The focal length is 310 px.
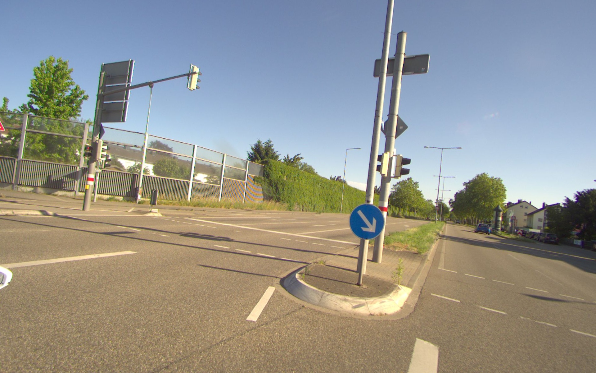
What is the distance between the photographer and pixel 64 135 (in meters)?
24.9

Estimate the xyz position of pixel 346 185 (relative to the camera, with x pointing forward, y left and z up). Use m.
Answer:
(65.26, -10.03, 1.85)

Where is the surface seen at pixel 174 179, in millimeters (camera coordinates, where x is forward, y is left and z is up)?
(25807, 10502, 1280)

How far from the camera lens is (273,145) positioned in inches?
2067

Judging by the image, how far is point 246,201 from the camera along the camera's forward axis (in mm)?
34361

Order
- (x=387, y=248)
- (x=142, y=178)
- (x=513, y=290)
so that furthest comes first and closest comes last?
(x=142, y=178) → (x=387, y=248) → (x=513, y=290)

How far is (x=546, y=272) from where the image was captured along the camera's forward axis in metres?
11.9

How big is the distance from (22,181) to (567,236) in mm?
72837

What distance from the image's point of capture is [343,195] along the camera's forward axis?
196 ft

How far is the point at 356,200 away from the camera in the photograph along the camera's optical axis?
68.0m

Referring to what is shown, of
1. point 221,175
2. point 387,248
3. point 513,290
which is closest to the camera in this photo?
point 513,290

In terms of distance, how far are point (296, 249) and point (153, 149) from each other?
19736 millimetres

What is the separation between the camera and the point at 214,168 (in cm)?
2939

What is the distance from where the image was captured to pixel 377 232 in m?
5.13

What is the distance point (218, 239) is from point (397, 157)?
19.3 feet

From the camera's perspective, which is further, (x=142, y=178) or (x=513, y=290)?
(x=142, y=178)

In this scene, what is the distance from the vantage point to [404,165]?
8378 millimetres

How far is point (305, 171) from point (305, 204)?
22.2ft

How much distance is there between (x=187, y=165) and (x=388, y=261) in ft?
72.2

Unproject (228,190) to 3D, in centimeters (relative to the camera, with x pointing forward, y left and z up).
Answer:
(3122, 727, 43)

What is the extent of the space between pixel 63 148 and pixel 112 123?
14501mm

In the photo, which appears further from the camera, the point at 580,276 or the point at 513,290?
the point at 580,276
